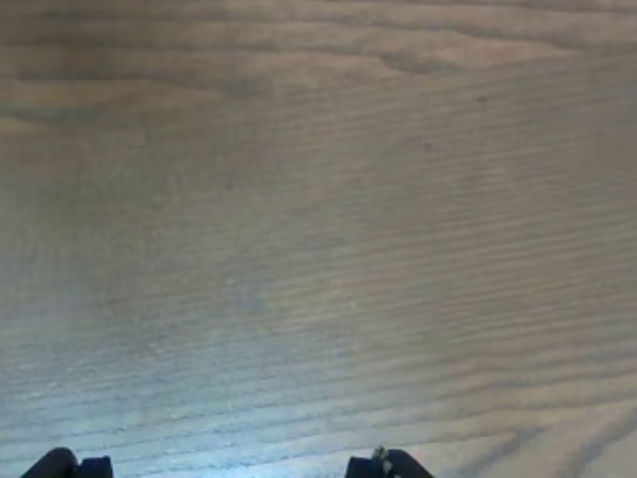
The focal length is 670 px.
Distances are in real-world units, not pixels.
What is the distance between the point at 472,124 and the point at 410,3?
0.220 ft

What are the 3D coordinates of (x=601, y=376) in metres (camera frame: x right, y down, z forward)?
(0.139, 0.069, 0.350)

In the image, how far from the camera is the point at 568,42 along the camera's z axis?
0.362 meters

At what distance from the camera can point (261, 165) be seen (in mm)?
310

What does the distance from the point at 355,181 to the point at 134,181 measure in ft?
0.341

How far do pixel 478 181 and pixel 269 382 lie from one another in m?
0.142

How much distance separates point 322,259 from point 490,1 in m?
0.159

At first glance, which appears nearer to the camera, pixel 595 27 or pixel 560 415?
pixel 560 415

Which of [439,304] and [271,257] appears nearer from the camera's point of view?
[271,257]

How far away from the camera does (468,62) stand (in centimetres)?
34.5

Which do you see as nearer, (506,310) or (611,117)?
(506,310)

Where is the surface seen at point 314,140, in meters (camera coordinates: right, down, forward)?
(-0.003, -0.046, 0.318)

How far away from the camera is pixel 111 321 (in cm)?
28.4

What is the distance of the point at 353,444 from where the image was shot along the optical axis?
0.311 m

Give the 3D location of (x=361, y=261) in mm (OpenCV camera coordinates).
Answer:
(19, 11, 320)

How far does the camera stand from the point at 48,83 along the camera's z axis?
0.286m

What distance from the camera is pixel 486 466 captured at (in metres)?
0.328

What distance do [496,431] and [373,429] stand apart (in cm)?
6.2

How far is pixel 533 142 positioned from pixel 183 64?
17.8 centimetres

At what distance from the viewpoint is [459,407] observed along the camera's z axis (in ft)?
1.073

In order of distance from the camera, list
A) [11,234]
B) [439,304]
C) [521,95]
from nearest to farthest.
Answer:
[11,234], [439,304], [521,95]

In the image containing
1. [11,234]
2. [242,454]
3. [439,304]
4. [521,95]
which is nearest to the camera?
[11,234]

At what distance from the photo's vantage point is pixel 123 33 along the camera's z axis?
0.975 feet
